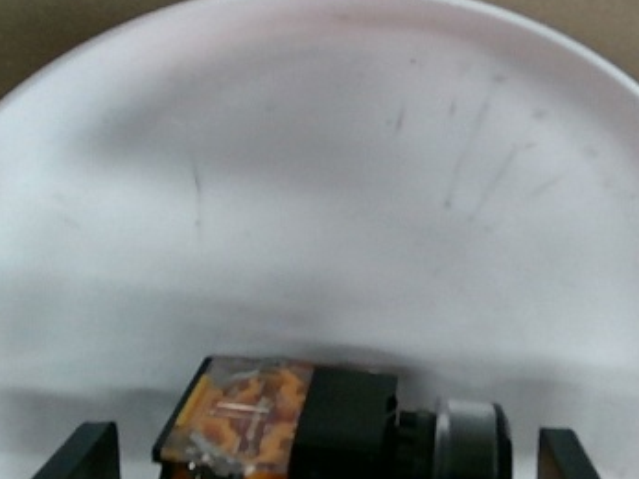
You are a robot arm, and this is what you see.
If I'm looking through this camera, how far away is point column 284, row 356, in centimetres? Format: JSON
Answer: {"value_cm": 16.4}
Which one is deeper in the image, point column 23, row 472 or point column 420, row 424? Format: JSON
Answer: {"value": "point column 23, row 472"}
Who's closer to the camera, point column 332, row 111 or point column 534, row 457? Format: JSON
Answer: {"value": "point column 332, row 111"}
